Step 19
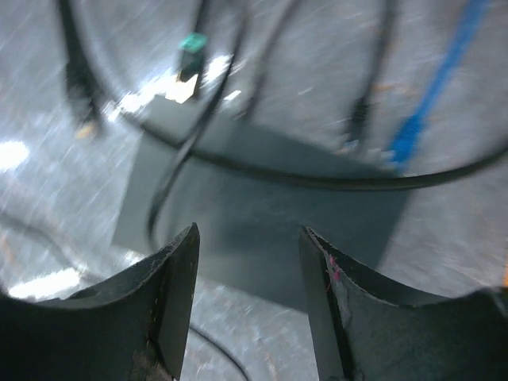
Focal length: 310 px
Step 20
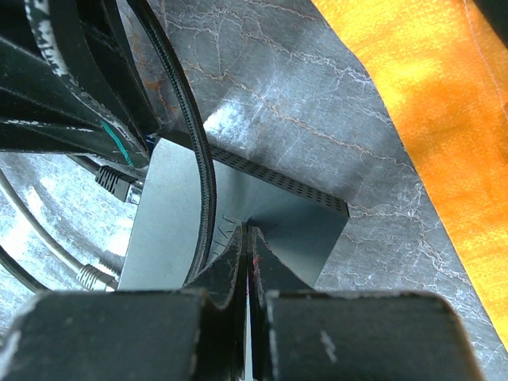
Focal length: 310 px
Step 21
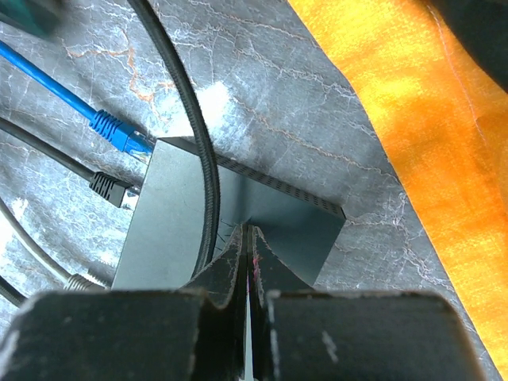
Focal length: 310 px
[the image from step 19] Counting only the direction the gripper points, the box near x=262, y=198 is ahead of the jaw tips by 2 in.
